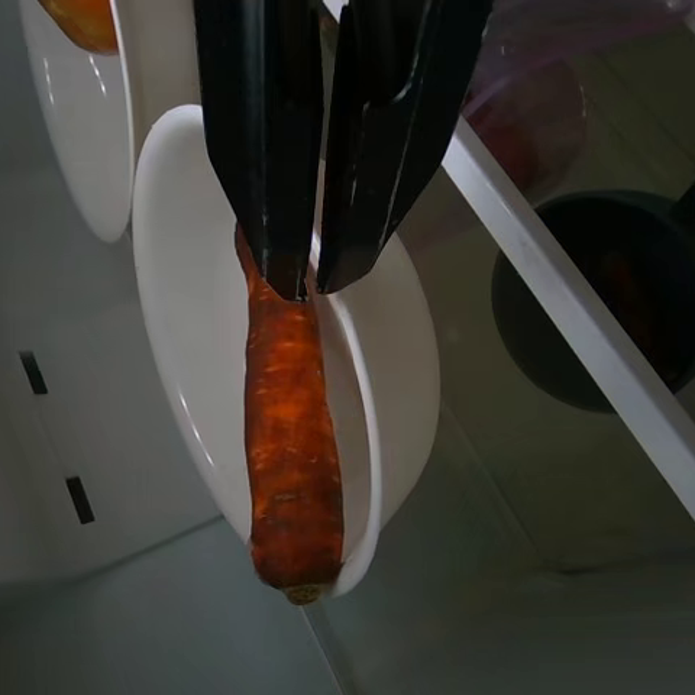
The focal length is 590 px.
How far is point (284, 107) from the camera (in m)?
0.06
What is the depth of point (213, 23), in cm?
6.2
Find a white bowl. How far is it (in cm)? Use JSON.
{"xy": [175, 290], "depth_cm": 24.9}
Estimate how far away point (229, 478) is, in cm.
25.1
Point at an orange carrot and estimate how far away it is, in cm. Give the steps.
Location: (290, 436)
Edge pixels: (245, 417), (329, 413)
Size in the image = √((329 − 245)² + (417 − 413)²) = 84 px
True size ≈ 2.0 cm
Depth = focal length × true size ÷ size in the image = 590 × 2.0 ÷ 84 = 14.0 cm
